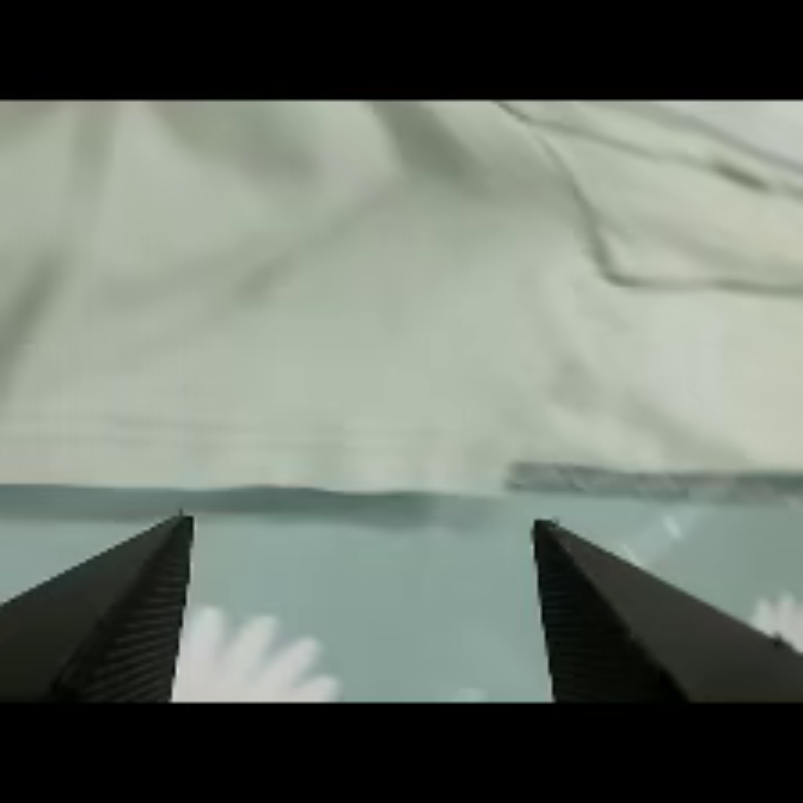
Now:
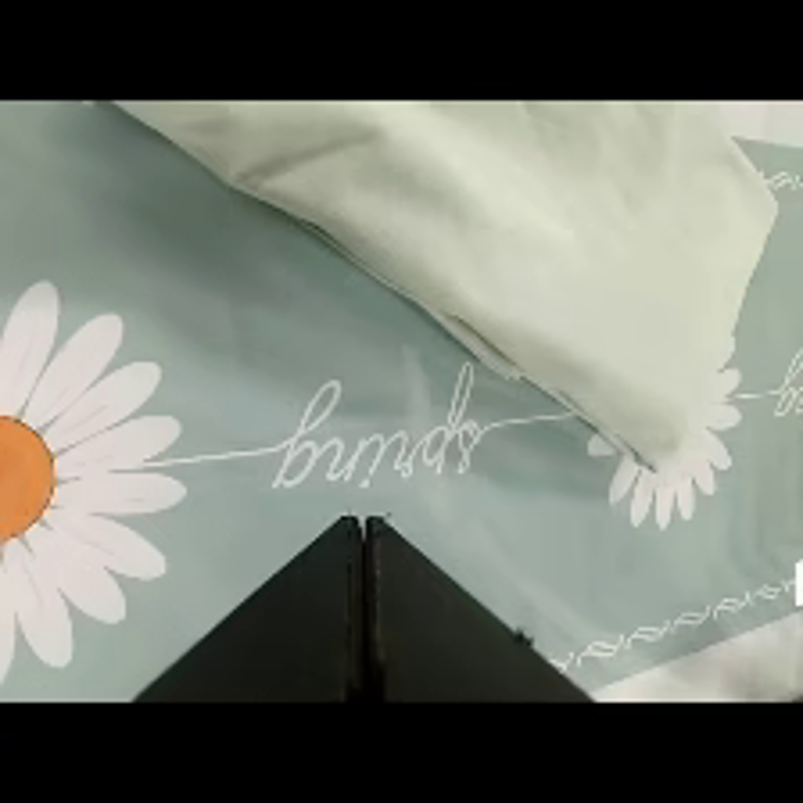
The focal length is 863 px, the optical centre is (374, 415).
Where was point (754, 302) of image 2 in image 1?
out of view
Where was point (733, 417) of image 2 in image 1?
out of view
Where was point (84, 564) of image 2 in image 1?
out of view
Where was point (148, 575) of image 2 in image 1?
out of view
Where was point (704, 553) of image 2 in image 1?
out of view
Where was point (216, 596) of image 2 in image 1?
out of view
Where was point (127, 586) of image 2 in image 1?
out of view
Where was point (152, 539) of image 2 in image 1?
out of view
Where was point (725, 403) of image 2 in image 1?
out of view
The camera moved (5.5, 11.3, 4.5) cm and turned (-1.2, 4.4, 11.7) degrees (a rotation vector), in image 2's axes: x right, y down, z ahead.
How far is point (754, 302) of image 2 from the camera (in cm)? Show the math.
Same point in image 1: out of view, so can't triangulate
Depth by eye ≈ 46.1 cm
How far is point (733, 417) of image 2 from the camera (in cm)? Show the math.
Same point in image 1: out of view, so can't triangulate
Depth by eye ≈ 45.8 cm
